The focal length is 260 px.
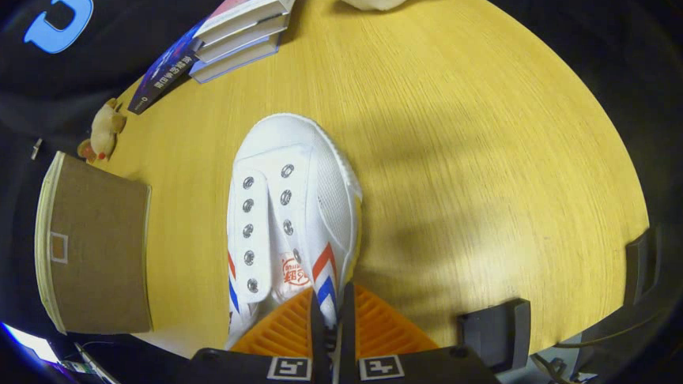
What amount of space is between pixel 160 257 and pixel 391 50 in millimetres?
438

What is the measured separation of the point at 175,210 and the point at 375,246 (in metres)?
0.276

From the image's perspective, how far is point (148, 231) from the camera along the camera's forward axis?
0.317 m

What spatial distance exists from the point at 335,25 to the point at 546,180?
1.219 ft

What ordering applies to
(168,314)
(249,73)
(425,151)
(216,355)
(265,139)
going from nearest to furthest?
(216,355)
(265,139)
(425,151)
(168,314)
(249,73)

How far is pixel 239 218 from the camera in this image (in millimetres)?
142

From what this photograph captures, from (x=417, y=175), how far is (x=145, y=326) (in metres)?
0.442

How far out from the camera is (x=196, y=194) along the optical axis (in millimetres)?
298

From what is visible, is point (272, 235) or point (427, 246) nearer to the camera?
point (272, 235)

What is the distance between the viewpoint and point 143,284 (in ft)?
0.917

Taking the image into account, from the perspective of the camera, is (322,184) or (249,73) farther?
(249,73)

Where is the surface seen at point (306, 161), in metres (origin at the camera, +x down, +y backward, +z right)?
(-0.019, -0.142, -0.019)

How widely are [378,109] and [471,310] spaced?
22.5 cm

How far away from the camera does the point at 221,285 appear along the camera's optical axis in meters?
0.242

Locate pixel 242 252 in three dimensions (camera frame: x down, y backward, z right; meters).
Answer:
(0.039, -0.134, -0.055)

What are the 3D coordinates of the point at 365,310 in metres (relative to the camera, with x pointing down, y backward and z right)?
(0.065, -0.112, 0.012)

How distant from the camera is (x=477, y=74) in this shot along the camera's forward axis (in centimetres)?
22.1

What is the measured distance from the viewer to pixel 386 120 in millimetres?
239

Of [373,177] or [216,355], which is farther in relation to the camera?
[373,177]

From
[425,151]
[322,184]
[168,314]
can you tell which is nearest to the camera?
[322,184]

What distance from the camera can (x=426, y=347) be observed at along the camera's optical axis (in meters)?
0.077

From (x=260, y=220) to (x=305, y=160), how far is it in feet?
0.150

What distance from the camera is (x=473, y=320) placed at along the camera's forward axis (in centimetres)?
14.7
